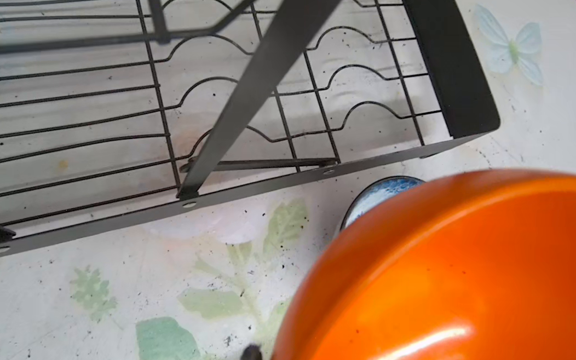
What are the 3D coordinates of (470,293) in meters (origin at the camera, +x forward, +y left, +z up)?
(0.127, -0.060, -0.035)

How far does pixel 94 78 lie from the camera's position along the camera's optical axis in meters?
0.26

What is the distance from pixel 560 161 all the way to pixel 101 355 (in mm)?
484

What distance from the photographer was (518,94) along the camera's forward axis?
1.408ft

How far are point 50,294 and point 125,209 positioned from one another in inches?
2.56

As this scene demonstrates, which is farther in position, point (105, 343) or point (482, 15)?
point (482, 15)

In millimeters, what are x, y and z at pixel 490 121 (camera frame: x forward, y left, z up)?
(301, -162, 45)

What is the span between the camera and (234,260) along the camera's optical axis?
278 millimetres

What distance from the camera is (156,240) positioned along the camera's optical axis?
26.1cm

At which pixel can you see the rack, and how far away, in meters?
(452,58), 0.324 meters

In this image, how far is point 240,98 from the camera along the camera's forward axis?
105mm

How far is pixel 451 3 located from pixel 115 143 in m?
0.29

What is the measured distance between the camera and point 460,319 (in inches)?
5.12

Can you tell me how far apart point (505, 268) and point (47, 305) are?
0.25 m

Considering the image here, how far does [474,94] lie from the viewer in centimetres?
31.2

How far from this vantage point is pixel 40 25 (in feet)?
0.84

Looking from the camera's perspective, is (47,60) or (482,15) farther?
(482,15)

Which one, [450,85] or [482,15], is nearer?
[450,85]
